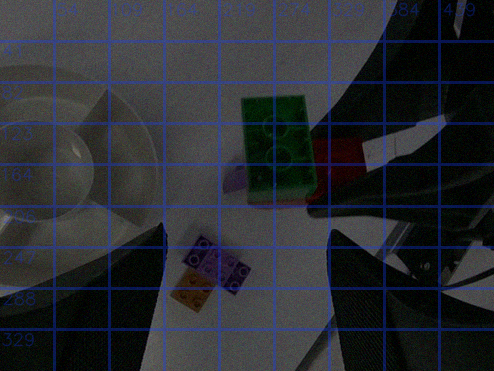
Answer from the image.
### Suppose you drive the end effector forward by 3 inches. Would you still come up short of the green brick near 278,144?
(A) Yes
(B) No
B

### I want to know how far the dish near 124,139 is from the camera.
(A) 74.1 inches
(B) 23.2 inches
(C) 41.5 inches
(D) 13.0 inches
D

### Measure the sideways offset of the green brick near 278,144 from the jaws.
right 0.6 inches

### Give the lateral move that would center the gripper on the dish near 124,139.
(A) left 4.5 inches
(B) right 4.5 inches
A

